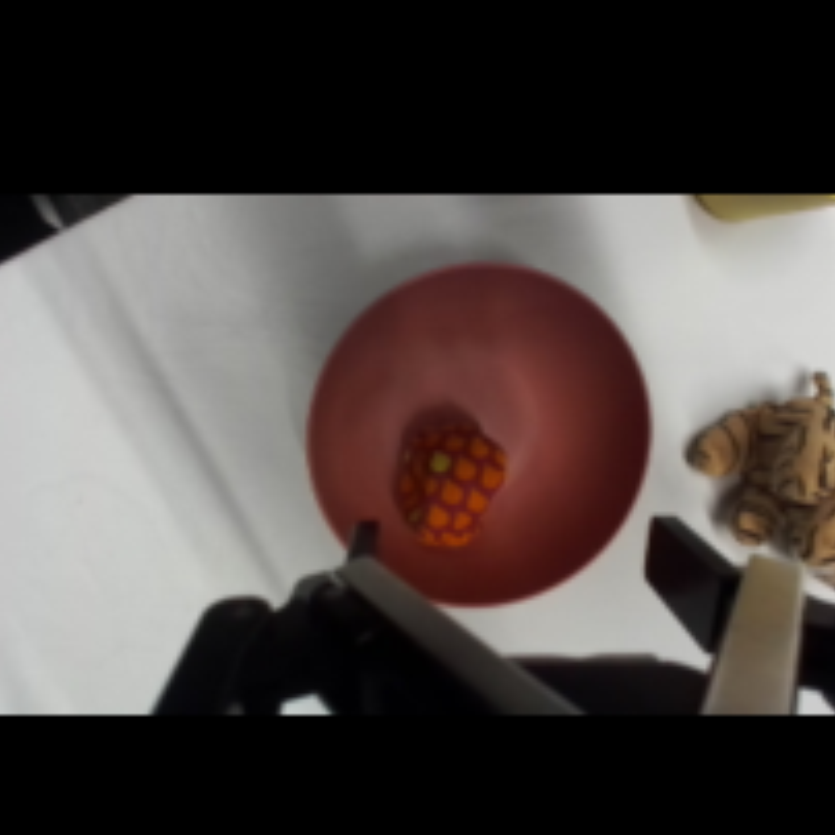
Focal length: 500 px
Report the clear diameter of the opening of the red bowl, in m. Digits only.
0.16
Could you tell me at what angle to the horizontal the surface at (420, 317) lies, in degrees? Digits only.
64
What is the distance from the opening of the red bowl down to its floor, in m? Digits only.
0.06
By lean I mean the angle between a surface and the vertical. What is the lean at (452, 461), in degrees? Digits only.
76
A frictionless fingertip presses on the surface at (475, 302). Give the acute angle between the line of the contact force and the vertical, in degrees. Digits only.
62
